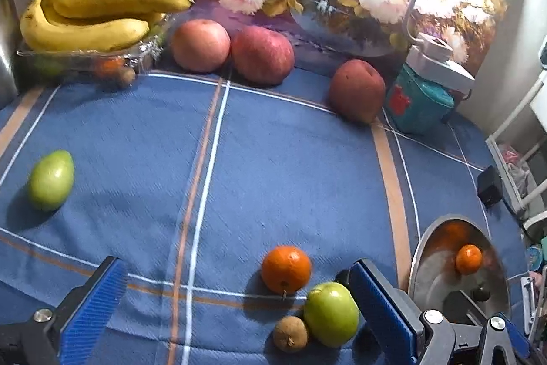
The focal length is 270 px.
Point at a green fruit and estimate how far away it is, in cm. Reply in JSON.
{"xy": [331, 312], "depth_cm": 15.5}
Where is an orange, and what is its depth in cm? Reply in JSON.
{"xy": [285, 271], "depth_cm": 17.3}
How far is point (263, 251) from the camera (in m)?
0.21
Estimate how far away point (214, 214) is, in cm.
21.7
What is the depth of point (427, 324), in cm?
5.9
